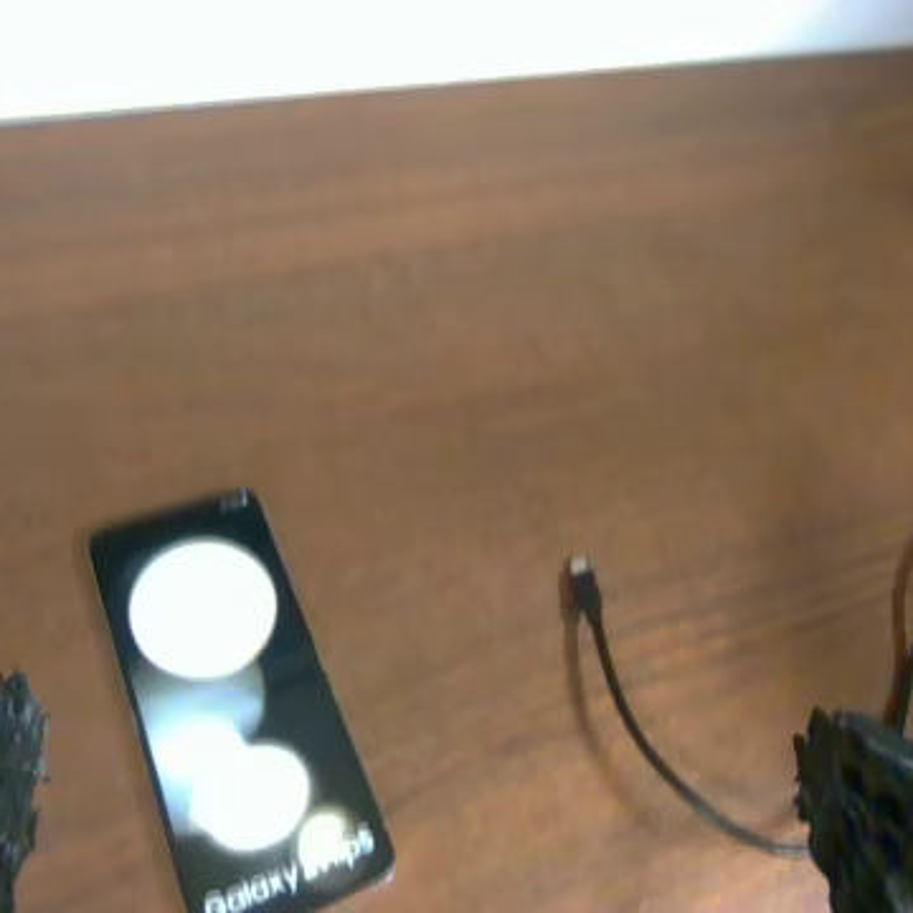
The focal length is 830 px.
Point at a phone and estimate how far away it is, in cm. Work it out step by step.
Pixel: (270, 810)
Edge pixels: (142, 738), (328, 685)
Size in the image = √((328 - 142)² + (738 - 685)²) = 193 px
Real size ≈ 7.0 cm
Depth = focal length × real size / size in the image = 830 × 7.0 / 193 = 30.1 cm
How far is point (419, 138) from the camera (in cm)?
53.2
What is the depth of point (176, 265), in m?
0.434
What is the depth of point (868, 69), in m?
0.696
